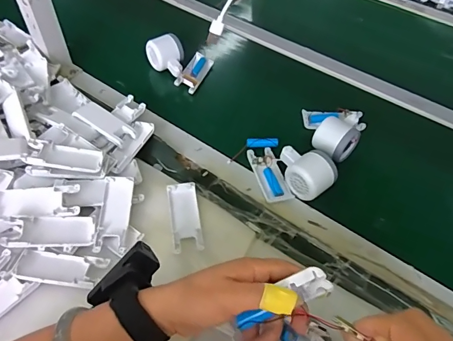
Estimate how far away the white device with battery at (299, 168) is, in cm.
57.7
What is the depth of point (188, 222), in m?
0.514
